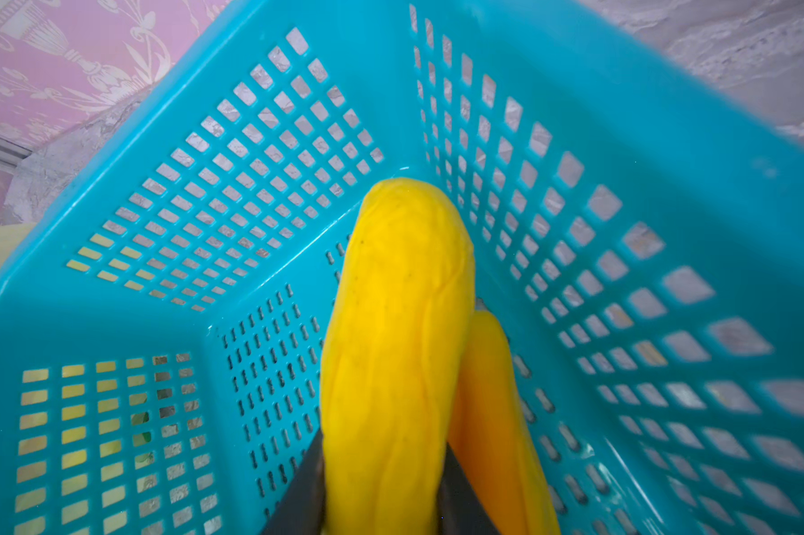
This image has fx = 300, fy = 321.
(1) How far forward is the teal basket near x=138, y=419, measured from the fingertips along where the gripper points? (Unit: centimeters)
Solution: About 5.7 centimeters.
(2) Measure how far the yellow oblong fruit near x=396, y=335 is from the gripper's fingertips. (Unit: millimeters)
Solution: Looks like 41 millimeters.
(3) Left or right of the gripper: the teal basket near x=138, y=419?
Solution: For the teal basket near x=138, y=419, it's left.
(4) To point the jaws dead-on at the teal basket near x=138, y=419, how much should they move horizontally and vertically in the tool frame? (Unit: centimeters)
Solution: You'd move 13.7 centimeters to the left and 7.0 centimeters down.
